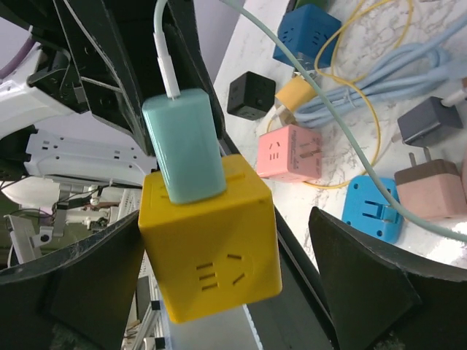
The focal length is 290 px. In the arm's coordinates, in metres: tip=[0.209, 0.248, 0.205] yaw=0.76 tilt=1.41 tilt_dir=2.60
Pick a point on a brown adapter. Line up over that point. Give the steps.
Brown adapter: pixel (430, 191)
Spot straight below the gripper: (228, 215)
Gap right in the image ≈ 0.027 m
Gap up in the image ≈ 0.034 m
Image right, in the arm's axes = (cos(yaw), sin(yaw)) = (cos(0.76), sin(0.76)) = (0.725, 0.689)
Image up, in the arm's axes = (-sin(yaw), cos(yaw)) = (-0.689, 0.725)
Move = gap right · image right + gap up · image up = 0.027 · (0.725, 0.689) + 0.034 · (-0.689, 0.725) = (-0.004, 0.043) m
Target = tip + move = (0.209, 0.248) + (-0.004, 0.043) = (0.205, 0.291) m
Length of the move = √((-0.004)² + 0.043²) = 0.043 m
Lined up before the move (within 0.02 m)? 0.043 ≥ 0.02, so no
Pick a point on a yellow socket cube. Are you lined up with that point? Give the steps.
Yellow socket cube: pixel (213, 251)
Spot straight below the gripper: (228, 215)
Gap right in the image ≈ 0.013 m, ignoring height (the point only appears left of the landing spot because of the viewpoint)
Gap up in the image ≈ -0.021 m
Image right, in the arm's axes = (cos(yaw), sin(yaw)) = (cos(0.76), sin(0.76)) = (0.725, 0.689)
Image up, in the arm's axes = (-sin(yaw), cos(yaw)) = (-0.689, 0.725)
Move = gap right · image right + gap up · image up = 0.013 · (0.725, 0.689) + (-0.021) · (-0.689, 0.725) = (0.024, -0.006) m
Target = tip + move = (0.209, 0.248) + (0.024, -0.006) = (0.233, 0.242) m
Length of the move = √(0.024² + (-0.006)²) = 0.025 m
Lined up (within 0.02 m)? 0.025 ≥ 0.02, so no
